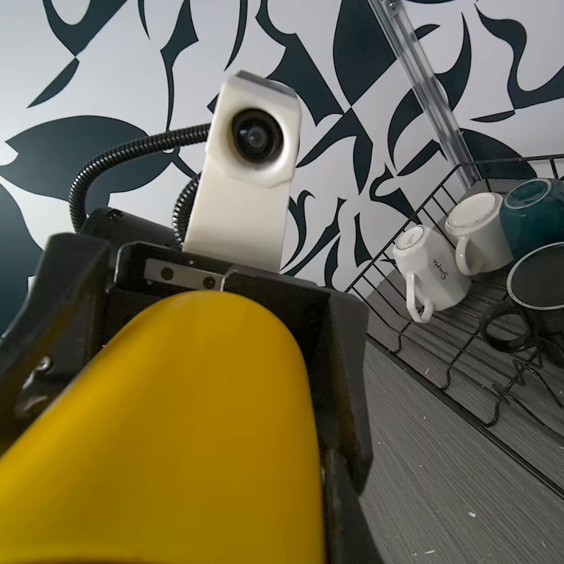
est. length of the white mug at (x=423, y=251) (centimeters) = 12.2
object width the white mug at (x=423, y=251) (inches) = 3.0
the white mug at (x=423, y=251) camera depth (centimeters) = 43.9
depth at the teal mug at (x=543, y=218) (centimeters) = 33.9
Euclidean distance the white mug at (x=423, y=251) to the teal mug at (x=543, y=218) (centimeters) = 13.9
